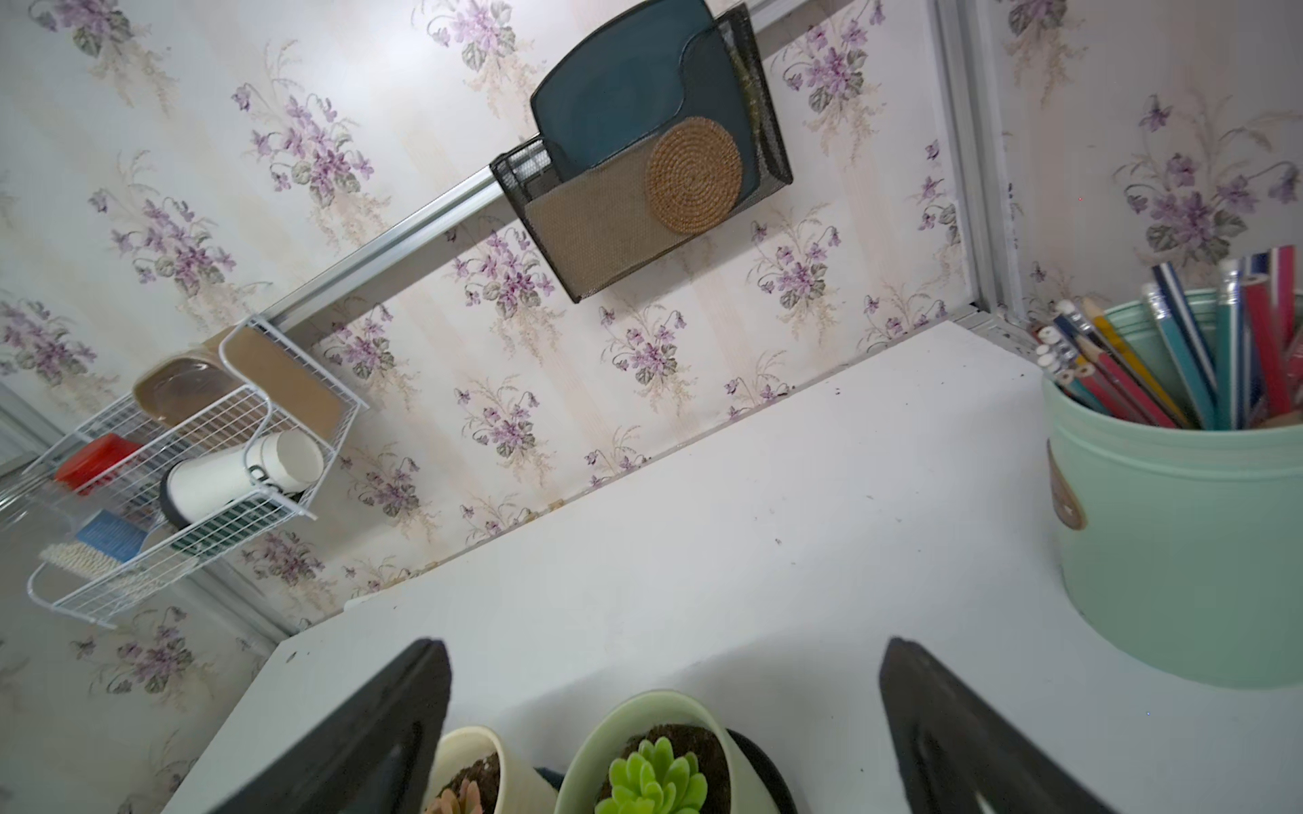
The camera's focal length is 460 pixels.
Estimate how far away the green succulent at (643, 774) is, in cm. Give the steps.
Actual span ≈ 5.1 cm
Edges: (607, 774), (704, 774)
Apparent span = 704 - 607 = 97 px
Distance = focal length * actual span / apparent span = 460 * 5.1 / 97 = 24.2 cm
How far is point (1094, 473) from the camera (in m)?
0.21
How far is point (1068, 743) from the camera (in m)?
0.24
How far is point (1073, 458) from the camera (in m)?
0.22
